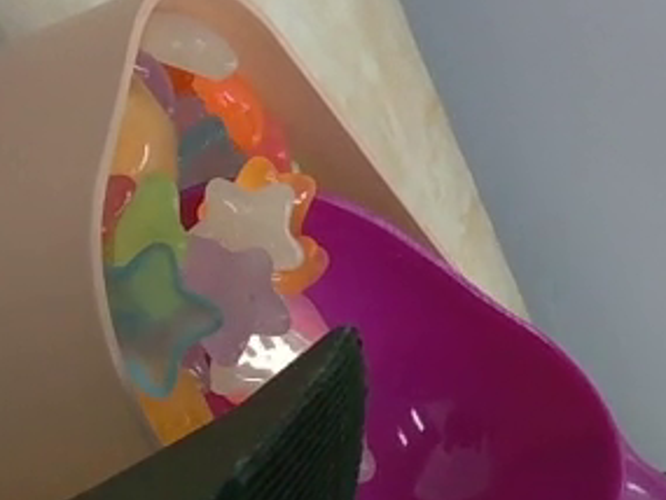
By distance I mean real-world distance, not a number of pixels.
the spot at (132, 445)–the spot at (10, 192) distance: 1.6 in
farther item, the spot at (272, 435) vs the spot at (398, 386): The spot at (398, 386)
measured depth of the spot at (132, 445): 5.5 in
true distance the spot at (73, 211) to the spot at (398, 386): 4.2 in
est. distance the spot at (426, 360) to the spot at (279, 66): 2.9 in
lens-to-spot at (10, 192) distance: 5.9 in
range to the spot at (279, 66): 8.2 in
